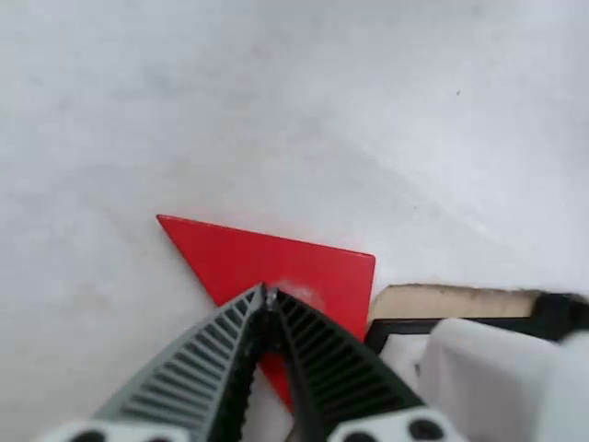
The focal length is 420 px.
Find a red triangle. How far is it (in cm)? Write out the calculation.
Position in the image: (230, 260)
Opposite edges: (188, 262), (369, 297)
Apparent size = √((369 − 188)² + (297 − 262)²) = 184 px
Physical size ≈ 5.6 cm
Distance = focal length × physical size ÷ apparent size = 420 × 5.6 ÷ 184 = 12.8 cm
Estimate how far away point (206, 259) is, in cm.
12.3
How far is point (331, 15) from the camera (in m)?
0.132
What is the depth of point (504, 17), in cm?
14.1
